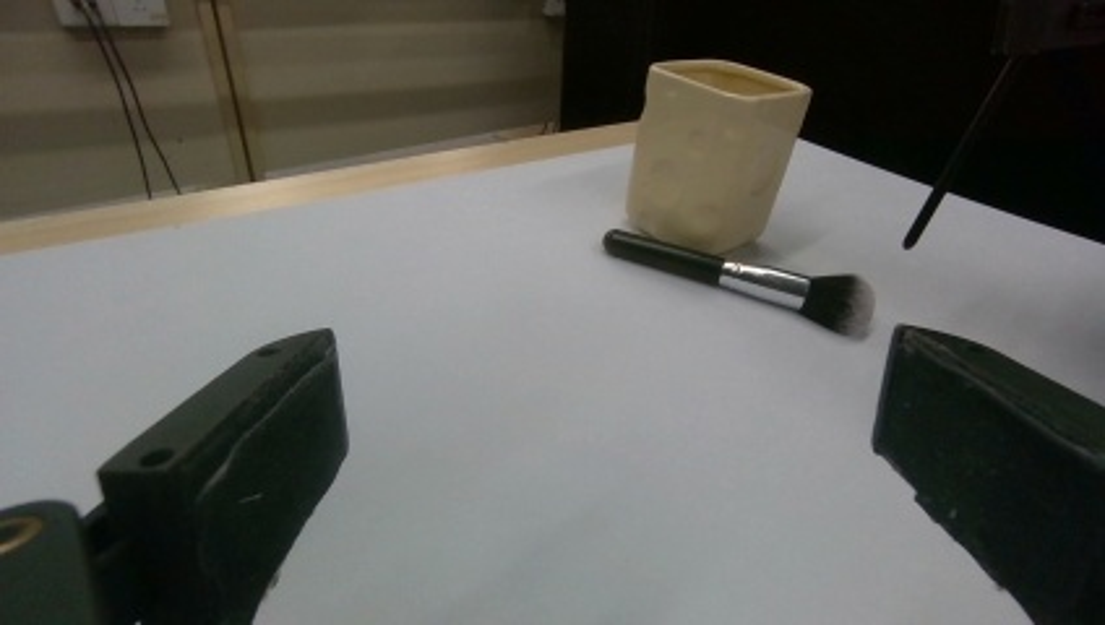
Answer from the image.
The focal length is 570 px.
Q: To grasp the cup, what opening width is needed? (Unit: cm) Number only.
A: 9.6
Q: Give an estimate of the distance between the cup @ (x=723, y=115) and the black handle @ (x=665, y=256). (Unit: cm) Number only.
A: 8.8
